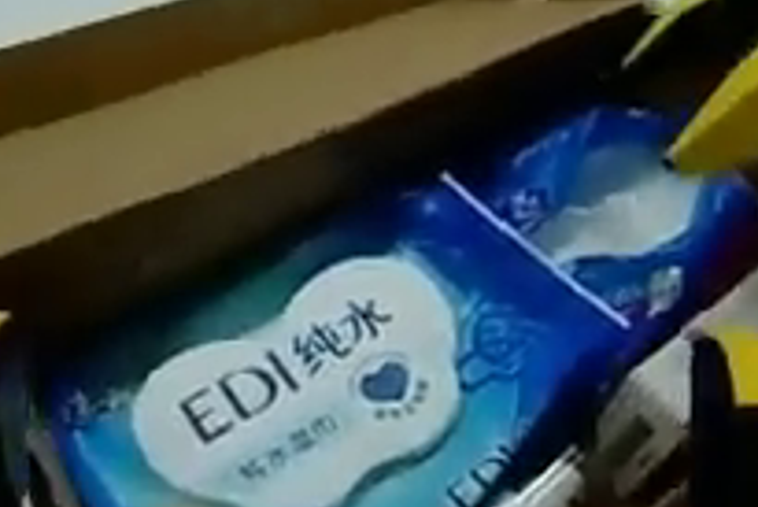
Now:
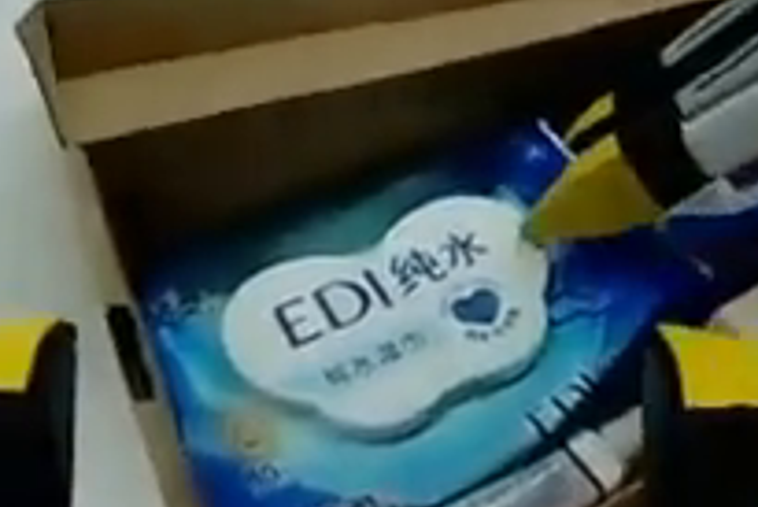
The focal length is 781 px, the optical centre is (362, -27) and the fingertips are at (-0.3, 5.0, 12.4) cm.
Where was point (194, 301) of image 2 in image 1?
[103, 399]
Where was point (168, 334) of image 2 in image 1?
[80, 439]
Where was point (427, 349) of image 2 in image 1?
[339, 432]
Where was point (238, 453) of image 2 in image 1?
out of view
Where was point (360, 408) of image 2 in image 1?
[279, 500]
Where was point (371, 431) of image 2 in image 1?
out of view
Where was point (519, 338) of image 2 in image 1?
[431, 412]
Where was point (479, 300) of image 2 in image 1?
[387, 375]
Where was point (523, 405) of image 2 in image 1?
[441, 480]
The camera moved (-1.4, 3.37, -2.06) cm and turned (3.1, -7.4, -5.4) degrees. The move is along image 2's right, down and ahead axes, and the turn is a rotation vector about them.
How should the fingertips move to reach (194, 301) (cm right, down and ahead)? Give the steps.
Same point in image 1: (103, 399)
Lens distortion: too large to triangulate
Depth ≈ 23.4 cm
Right of the camera ≈ -5.5 cm
Down from the camera ≈ 10.7 cm
From the fingertips = (right, down, depth) - fingertips = (-5.5, 10.7, 23.4) - (-0.3, 5.0, 12.4) = (-5.2, 5.7, 11.0) cm
Would closing now pinch that exact spot? no
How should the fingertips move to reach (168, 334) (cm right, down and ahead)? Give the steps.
Same point in image 1: (80, 439)
Lens distortion: too large to triangulate
Depth ≈ 22.1 cm
Right of the camera ≈ -6.1 cm
Down from the camera ≈ 11.3 cm
From the fingertips = (right, down, depth) - fingertips = (-6.1, 11.3, 22.1) - (-0.3, 5.0, 12.4) = (-5.8, 6.3, 9.7) cm
Would closing now pinch that exact spot? no
